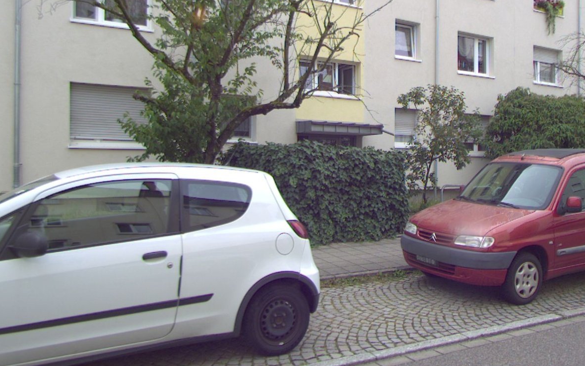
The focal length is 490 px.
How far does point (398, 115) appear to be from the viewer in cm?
1570

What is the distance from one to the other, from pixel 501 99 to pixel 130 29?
11576 millimetres

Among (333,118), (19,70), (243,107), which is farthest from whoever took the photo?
(333,118)

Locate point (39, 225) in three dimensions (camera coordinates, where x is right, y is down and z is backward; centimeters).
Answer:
(-163, 26, -335)

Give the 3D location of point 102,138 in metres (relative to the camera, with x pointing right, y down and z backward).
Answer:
(-4.50, -1.04, -12.08)

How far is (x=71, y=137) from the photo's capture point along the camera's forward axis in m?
11.8

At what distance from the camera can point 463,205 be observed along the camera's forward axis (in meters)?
5.97

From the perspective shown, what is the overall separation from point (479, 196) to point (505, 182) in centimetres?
164

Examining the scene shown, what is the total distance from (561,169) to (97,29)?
33.9 feet

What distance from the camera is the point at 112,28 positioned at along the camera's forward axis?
11.8 m

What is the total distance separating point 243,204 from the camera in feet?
13.2

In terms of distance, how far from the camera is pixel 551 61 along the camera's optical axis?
18.9 meters

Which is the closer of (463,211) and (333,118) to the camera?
(463,211)

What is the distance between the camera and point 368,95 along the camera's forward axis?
1489cm

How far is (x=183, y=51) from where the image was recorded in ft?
33.6

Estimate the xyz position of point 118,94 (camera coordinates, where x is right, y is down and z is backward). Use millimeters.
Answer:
(-4154, -2068, -12133)

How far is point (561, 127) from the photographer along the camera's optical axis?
45.9ft

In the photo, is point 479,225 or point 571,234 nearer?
point 479,225

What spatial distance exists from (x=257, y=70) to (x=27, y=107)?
5480mm

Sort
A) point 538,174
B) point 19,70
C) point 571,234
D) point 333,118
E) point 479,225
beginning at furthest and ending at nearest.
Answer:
point 333,118, point 19,70, point 538,174, point 571,234, point 479,225

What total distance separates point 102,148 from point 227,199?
8202mm

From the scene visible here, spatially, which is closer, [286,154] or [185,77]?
[286,154]

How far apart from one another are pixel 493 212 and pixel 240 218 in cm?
314
